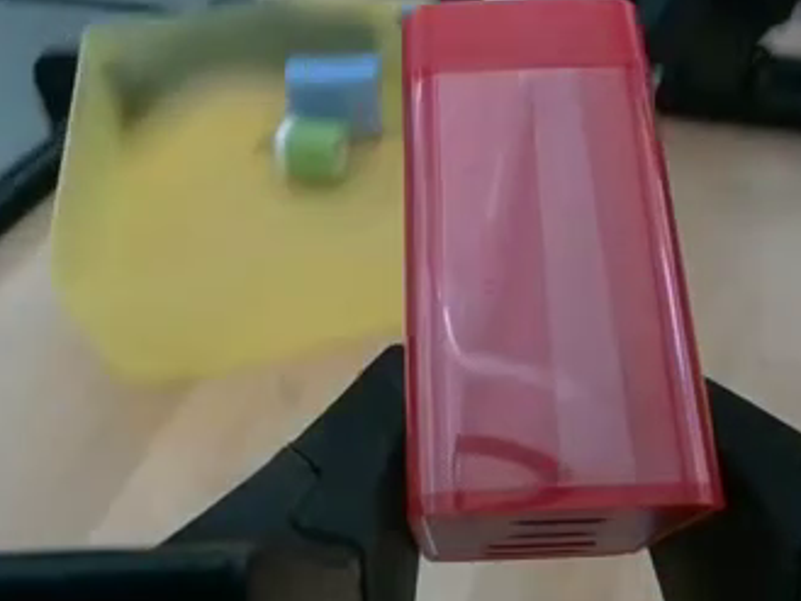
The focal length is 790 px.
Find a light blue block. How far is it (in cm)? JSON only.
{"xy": [329, 81], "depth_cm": 45.9}
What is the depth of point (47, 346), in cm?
36.4
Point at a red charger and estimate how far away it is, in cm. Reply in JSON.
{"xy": [563, 456], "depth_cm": 6.8}
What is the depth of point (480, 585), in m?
0.27
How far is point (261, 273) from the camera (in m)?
0.32
